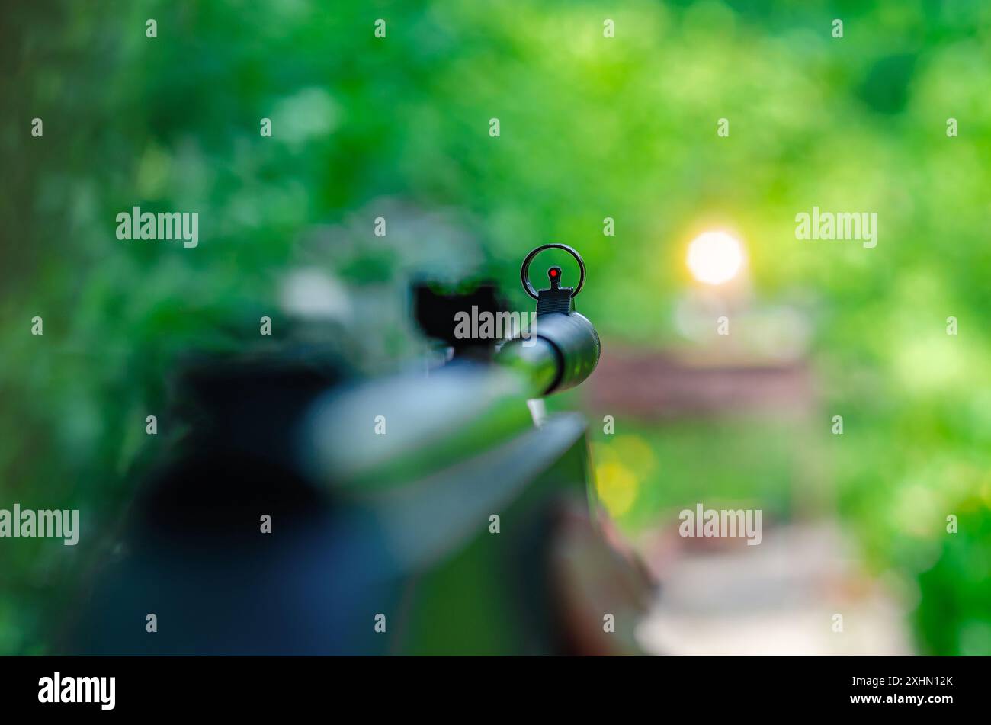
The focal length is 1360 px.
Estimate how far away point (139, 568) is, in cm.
36.9
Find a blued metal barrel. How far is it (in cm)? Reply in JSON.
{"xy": [554, 353], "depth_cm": 35.9}
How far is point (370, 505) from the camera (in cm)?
36.2
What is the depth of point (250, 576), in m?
0.351
